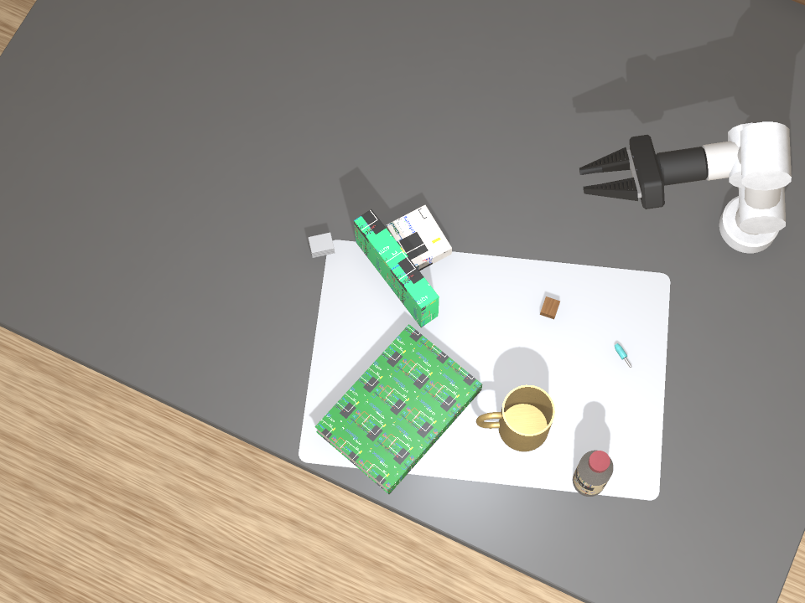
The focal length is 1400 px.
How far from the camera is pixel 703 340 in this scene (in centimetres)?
220.3

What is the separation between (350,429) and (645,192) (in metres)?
0.567

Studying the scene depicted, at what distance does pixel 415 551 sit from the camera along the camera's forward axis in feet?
9.226

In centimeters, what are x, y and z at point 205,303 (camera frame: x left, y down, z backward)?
(31.5, 0.3, -223.0)

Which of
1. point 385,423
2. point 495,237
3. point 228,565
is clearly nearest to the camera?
point 385,423

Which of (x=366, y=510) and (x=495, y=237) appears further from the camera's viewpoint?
(x=366, y=510)

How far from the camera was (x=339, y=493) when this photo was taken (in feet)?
9.360

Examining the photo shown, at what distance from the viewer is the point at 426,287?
2.138 metres

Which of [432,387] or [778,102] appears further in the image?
[778,102]

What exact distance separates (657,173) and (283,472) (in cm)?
114.5

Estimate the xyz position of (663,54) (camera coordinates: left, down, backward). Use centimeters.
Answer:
(-44.3, -41.9, -237.6)

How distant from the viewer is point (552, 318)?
2215 millimetres

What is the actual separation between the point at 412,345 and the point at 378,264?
143mm

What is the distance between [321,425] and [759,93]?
3.043ft

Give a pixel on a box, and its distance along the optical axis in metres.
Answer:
(396, 268), 2.149 metres

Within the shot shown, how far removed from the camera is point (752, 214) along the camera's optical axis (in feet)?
7.006

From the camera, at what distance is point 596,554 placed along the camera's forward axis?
2.091 meters

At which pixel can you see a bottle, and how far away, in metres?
(593,473), 2.020 metres

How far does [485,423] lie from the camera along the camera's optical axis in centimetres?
212.5
